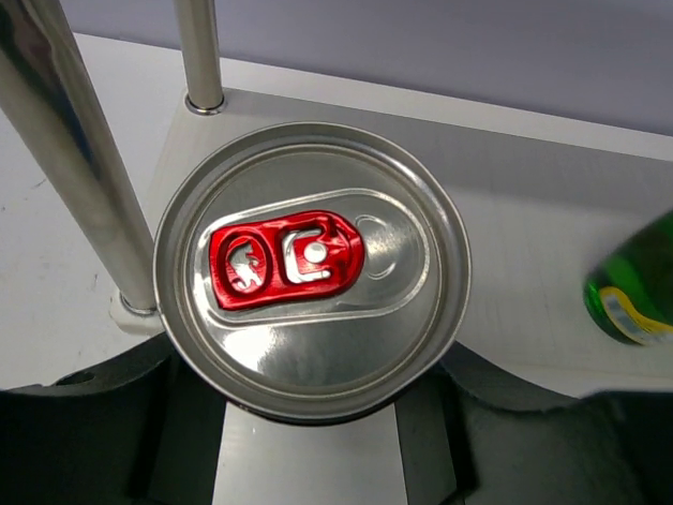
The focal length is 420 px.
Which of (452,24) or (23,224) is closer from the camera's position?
(23,224)

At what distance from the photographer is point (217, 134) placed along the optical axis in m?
0.30

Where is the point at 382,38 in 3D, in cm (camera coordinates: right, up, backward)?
(4.5, 21.1, -41.2)

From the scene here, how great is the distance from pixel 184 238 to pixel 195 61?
228mm

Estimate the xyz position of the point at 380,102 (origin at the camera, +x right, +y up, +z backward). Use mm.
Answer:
(46, 157, -438)

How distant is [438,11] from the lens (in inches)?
15.26

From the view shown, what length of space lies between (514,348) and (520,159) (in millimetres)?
164

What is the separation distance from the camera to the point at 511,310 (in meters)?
0.27

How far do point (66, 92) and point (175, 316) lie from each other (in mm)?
74

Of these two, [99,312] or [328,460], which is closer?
[328,460]

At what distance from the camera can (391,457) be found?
0.27 metres

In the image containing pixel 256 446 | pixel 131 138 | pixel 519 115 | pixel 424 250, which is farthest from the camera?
pixel 519 115

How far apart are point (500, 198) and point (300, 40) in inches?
10.10

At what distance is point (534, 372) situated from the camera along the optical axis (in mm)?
250

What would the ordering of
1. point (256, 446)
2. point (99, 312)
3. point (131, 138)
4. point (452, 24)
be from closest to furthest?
point (256, 446) < point (99, 312) < point (131, 138) < point (452, 24)

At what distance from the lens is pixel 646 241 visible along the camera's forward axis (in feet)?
0.79

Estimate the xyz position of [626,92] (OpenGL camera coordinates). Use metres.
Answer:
(0.315, 0.173, -0.454)

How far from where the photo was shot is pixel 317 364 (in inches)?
3.20

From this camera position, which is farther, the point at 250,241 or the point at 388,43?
the point at 388,43

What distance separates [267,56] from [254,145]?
386 mm

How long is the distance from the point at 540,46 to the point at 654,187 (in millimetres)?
173

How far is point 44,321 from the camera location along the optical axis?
0.28 metres

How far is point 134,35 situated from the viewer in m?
0.42
